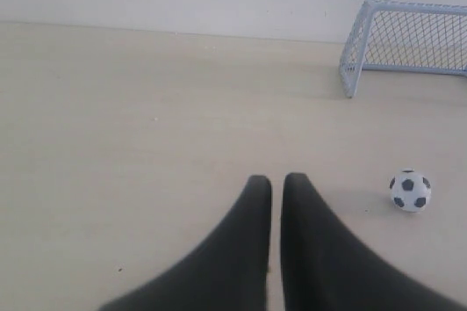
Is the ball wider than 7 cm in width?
no

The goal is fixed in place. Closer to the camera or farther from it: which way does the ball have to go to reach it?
farther

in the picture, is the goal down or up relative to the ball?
up

